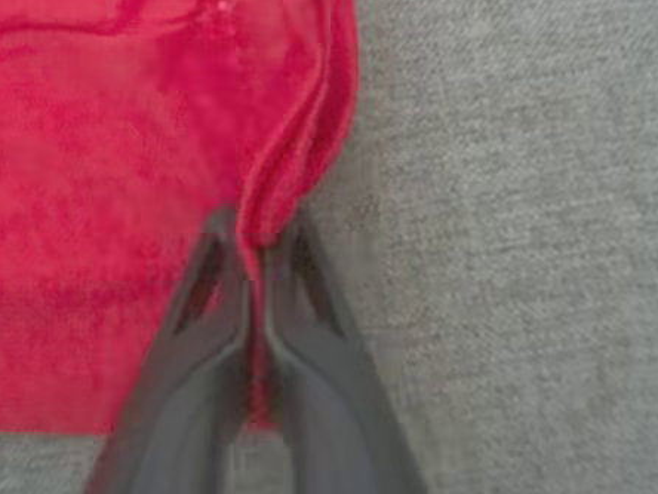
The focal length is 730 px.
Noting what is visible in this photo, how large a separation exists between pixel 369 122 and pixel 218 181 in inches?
0.88

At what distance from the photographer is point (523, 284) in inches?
3.91

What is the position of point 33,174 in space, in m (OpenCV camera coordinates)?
(-0.041, -0.010, 0.100)

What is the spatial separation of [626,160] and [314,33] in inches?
1.79

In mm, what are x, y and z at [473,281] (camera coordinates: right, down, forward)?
(19, 4, 99)

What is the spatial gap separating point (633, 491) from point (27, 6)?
10.5cm

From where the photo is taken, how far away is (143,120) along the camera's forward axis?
0.099m

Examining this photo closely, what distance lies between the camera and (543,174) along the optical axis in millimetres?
100

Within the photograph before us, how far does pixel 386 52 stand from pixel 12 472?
76mm

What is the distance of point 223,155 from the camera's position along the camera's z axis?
0.326ft

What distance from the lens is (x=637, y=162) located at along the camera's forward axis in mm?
100

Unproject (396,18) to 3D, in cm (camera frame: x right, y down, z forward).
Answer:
(1.0, -3.2, 10.1)

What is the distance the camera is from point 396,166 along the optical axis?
3.92 inches

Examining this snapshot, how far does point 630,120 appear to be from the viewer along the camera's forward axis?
101 millimetres

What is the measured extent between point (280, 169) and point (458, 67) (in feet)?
0.094

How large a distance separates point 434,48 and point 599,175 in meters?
0.028

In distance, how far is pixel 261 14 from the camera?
99mm

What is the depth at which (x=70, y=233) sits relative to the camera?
0.326ft
